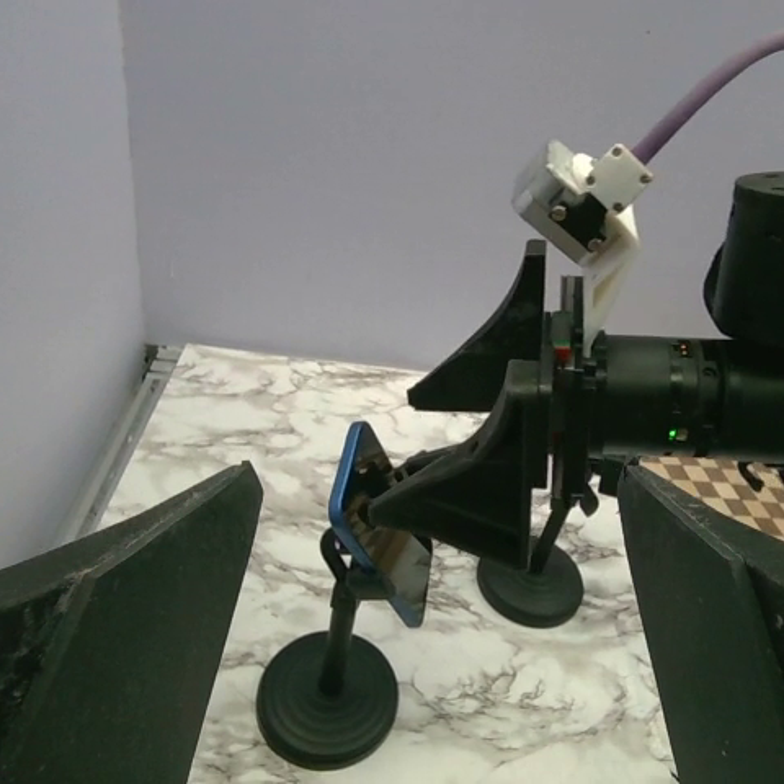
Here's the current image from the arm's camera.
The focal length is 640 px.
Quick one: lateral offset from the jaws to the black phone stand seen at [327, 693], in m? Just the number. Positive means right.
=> -0.102
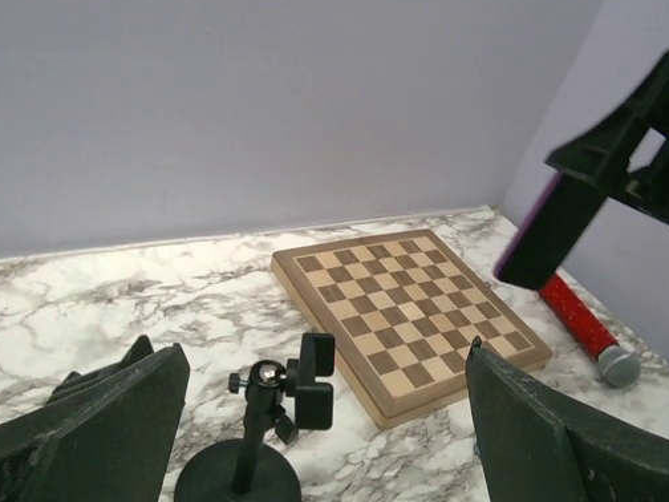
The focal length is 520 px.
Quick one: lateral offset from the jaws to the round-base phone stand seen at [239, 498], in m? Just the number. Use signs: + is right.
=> -0.088
